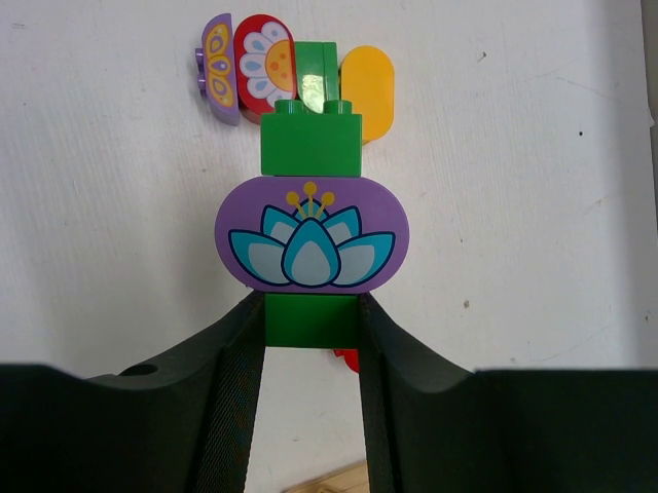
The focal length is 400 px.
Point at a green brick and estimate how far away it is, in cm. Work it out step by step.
Location: (300, 320)
Opposite edges: (311, 295), (311, 347)
Size in the image = 347 − 295 = 52 px
Physical size ≈ 1.8 cm
Distance from the camera = focal length × physical size / size in the image = 400 × 1.8 / 52 = 13.8 cm
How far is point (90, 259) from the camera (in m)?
0.272
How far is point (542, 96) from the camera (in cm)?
34.4
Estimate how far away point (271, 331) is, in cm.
13.6
